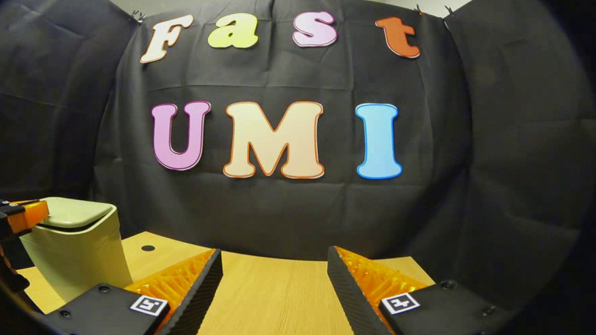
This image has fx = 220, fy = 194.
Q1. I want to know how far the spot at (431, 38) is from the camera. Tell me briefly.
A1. 75.1 centimetres or so.

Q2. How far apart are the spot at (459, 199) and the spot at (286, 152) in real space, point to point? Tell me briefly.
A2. 71.5 centimetres

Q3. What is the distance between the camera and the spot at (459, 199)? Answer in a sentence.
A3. It's about 71.4 centimetres away.

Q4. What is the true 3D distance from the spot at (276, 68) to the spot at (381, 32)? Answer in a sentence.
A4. My estimate is 52.6 centimetres.

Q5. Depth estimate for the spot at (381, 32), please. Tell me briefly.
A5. Somewhere near 77.6 centimetres.

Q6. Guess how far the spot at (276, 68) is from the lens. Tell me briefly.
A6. About 76.5 centimetres from the camera.

